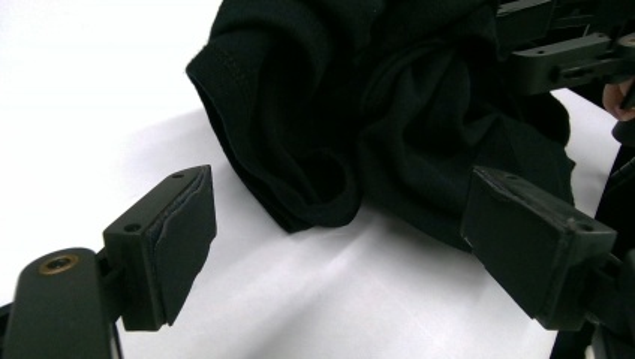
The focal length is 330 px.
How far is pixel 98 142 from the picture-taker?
0.175 m

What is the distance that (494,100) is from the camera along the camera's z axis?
188 mm

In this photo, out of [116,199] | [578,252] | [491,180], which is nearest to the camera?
[578,252]

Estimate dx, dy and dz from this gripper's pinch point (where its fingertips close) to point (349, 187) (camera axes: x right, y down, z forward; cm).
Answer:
(0.8, -0.2, 6.6)

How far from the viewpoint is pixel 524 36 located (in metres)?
0.187

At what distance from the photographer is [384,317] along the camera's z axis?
0.509ft

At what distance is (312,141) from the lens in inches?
7.07

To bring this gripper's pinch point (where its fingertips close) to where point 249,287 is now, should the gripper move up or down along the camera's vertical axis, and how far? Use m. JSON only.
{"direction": "down", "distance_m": 0.043}

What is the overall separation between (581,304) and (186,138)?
18.9 centimetres

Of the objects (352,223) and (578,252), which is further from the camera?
(352,223)

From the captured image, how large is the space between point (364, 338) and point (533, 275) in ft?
0.317

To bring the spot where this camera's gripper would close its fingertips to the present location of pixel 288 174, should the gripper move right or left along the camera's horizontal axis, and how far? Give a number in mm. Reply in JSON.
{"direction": "left", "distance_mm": 25}

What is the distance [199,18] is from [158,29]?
0.134 feet

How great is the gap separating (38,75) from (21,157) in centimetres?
6.7

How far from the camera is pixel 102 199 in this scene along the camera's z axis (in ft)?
0.509

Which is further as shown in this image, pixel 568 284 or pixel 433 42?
pixel 433 42

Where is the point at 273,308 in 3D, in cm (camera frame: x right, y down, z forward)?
(-1.9, 5.8, 14.4)

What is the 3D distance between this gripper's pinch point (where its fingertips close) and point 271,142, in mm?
58

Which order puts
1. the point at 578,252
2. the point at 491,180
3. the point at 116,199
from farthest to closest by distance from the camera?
the point at 116,199
the point at 491,180
the point at 578,252

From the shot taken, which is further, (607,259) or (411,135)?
(411,135)

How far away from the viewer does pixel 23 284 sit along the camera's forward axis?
0.055 m

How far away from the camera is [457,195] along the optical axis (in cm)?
16.8

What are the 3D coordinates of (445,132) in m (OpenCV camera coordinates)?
(0.071, -0.026, 0.178)

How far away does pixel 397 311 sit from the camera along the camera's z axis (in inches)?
6.27

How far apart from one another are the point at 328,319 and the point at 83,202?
12.7 centimetres

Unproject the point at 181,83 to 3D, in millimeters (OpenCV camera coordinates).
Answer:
(-92, -66, 223)
